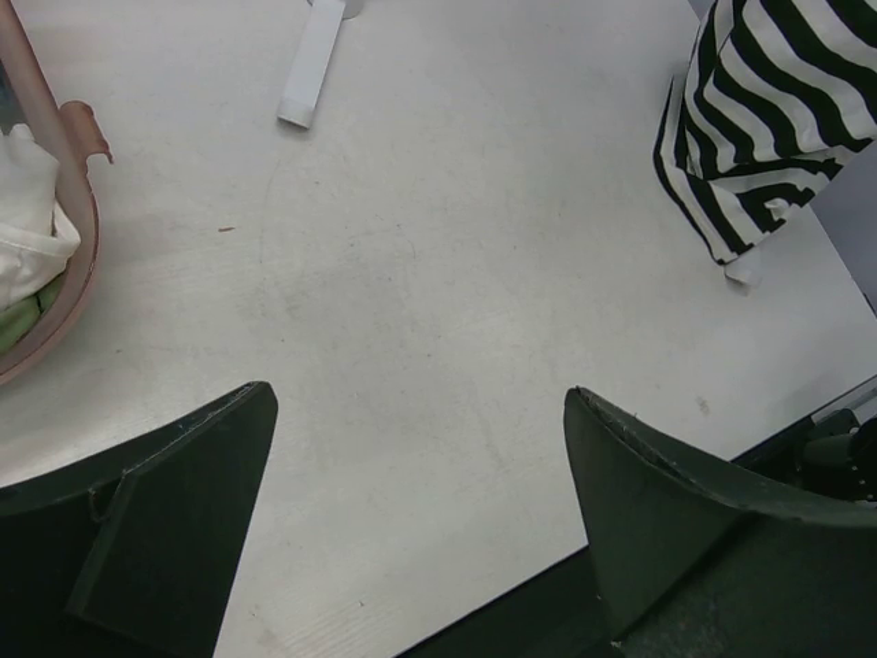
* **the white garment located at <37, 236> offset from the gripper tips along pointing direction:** 0.137m.
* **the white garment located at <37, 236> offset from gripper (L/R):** Left: 0.211m.
